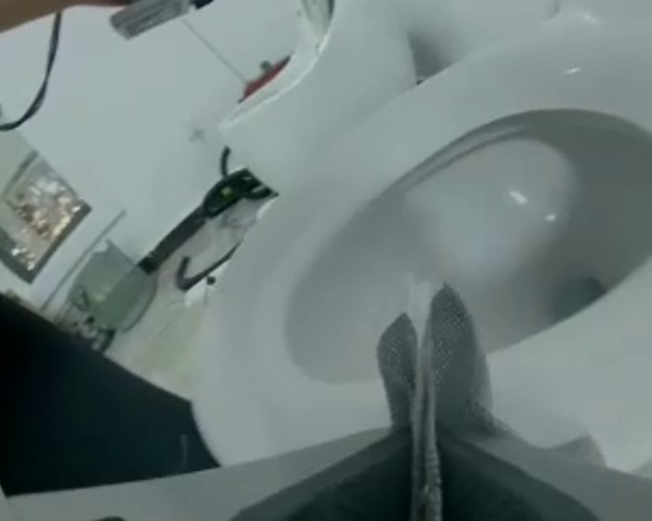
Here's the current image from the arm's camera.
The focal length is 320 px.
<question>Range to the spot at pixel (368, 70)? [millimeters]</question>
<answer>881 millimeters</answer>
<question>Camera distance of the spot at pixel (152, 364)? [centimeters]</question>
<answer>128.3 centimeters</answer>
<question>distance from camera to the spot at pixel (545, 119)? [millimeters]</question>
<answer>255 millimeters</answer>
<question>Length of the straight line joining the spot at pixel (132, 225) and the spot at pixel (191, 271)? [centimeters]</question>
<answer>54.0 centimeters</answer>
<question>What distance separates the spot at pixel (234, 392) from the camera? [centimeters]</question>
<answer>20.6 centimeters</answer>
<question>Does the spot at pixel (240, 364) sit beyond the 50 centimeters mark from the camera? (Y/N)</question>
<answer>N</answer>
